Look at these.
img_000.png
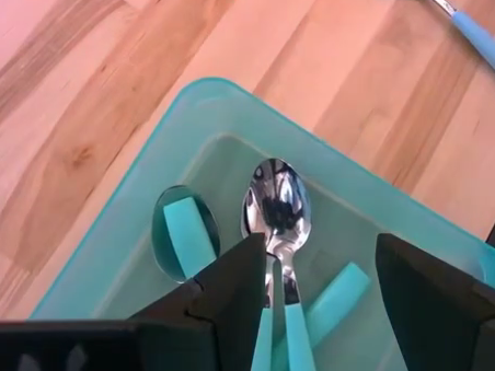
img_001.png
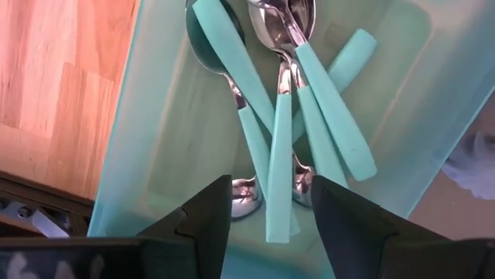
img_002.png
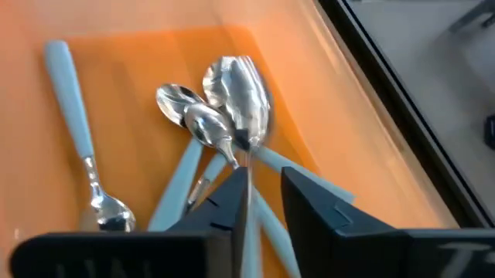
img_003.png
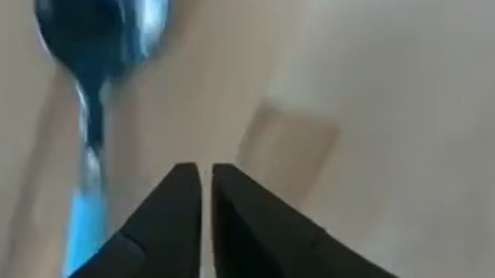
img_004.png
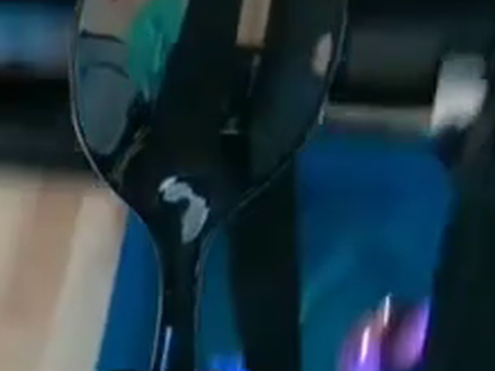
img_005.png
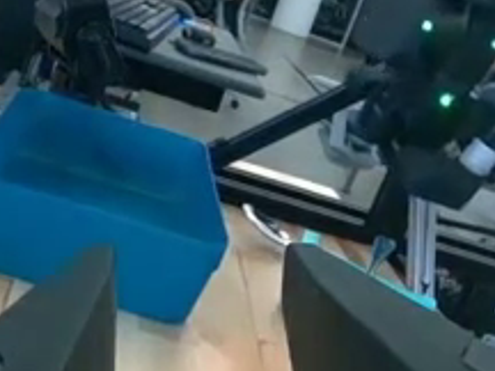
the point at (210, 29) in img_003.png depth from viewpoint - 13 centimetres
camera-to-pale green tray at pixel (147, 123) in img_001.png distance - 21 centimetres
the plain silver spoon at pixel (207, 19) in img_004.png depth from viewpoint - 11 centimetres
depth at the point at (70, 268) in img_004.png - 46 centimetres
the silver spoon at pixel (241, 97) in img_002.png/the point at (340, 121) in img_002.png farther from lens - the point at (340, 121) in img_002.png
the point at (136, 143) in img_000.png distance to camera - 23 centimetres
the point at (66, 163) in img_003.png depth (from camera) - 13 centimetres
